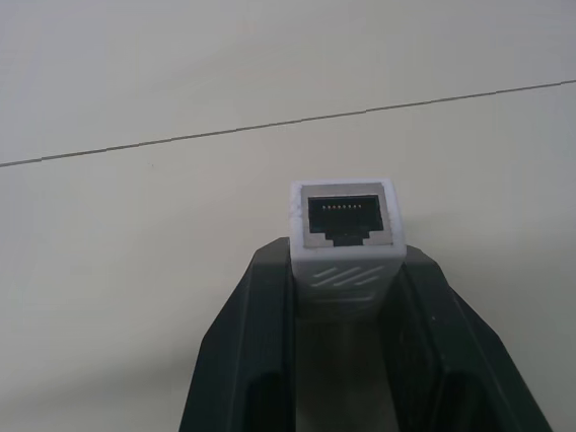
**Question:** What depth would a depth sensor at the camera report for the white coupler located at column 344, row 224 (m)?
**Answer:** 0.07 meters

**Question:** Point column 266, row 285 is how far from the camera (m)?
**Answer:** 0.07 meters

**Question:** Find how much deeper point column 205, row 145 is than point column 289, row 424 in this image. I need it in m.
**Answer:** 0.07 meters

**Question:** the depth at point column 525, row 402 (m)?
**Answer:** 0.06 meters

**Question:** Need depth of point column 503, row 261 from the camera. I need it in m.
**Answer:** 0.10 meters

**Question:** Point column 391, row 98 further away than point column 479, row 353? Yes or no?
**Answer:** yes

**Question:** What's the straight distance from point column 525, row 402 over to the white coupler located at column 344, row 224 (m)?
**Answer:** 0.04 meters

